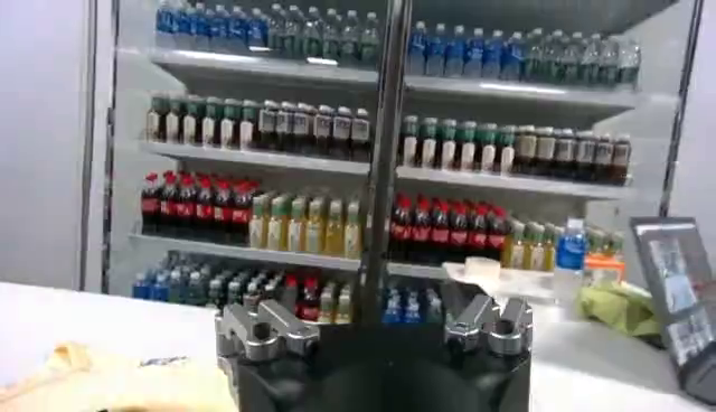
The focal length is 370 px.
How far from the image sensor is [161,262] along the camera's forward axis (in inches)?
62.42

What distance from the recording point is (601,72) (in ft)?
4.501

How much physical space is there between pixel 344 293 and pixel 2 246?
2.070 m

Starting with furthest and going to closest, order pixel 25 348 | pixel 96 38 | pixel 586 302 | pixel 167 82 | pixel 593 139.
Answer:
pixel 96 38 > pixel 167 82 > pixel 593 139 > pixel 586 302 > pixel 25 348

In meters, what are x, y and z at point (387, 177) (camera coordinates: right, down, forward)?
(0.085, -0.121, 1.262)

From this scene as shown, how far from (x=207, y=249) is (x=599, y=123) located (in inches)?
68.74

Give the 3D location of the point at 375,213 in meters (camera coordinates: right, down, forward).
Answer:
(0.044, 0.000, 1.272)

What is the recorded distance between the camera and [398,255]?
4.560 feet

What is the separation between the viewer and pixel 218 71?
56.97 inches

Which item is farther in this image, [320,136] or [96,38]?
[96,38]

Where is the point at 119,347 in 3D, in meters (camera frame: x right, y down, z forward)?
(-0.326, 0.179, 0.490)

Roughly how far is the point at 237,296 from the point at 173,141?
64.1 cm

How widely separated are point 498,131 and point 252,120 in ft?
3.047

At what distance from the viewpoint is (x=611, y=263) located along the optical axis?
100.3cm

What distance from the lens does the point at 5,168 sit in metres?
2.052

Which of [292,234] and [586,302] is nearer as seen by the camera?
[586,302]

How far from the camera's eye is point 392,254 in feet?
4.503

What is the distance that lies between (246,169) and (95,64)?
44.23 inches

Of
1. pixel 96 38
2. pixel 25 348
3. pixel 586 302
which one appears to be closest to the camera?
pixel 25 348

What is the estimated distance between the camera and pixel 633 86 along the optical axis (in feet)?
4.575

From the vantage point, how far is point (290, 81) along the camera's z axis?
1500 mm

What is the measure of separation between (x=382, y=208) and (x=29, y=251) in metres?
2.126

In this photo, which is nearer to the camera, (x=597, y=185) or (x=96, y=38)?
(x=597, y=185)
